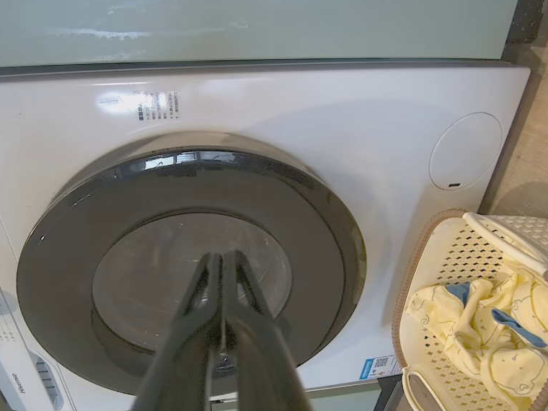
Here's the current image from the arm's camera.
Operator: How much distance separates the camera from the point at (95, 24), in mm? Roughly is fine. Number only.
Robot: 326
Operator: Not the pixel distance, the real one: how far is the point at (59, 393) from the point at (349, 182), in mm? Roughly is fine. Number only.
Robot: 595
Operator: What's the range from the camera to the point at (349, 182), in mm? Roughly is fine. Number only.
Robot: 487
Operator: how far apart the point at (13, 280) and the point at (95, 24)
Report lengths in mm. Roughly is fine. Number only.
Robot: 348
